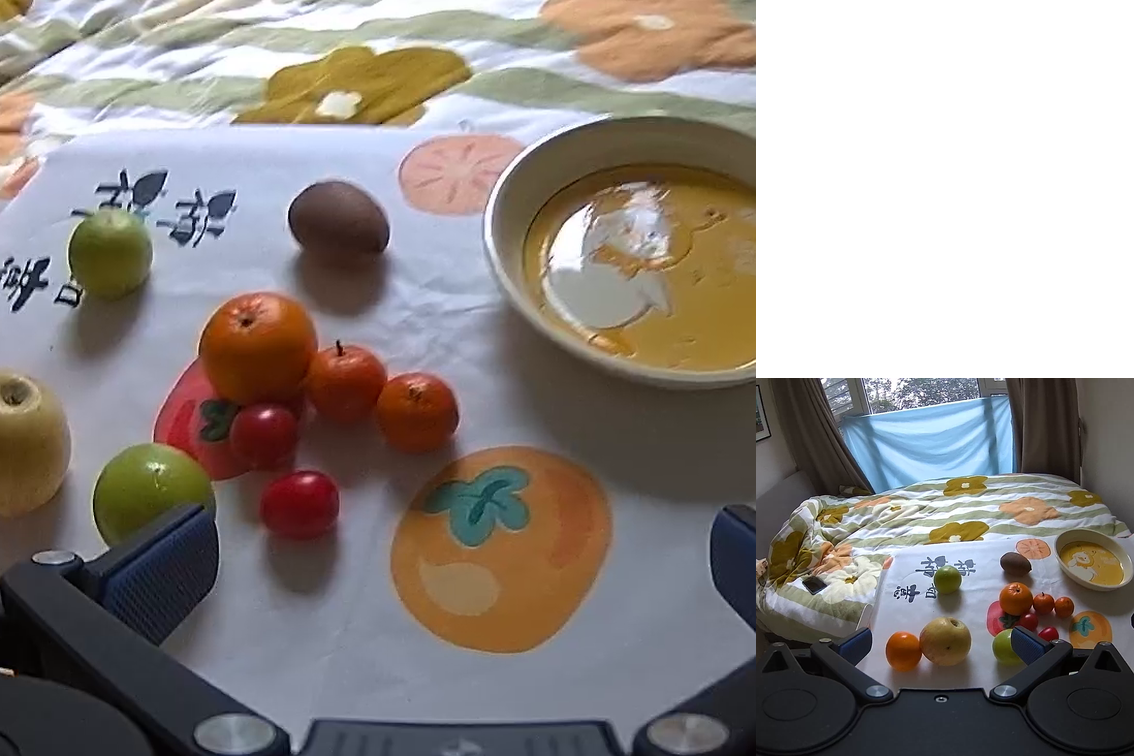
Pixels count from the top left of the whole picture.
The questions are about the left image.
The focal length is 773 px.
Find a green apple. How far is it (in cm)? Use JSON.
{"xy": [110, 253], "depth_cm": 41.1}
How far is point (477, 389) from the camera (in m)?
0.370
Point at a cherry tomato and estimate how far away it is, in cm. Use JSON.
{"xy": [263, 436], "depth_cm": 33.9}
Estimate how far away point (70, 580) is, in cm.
8.8
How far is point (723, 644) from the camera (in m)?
0.278
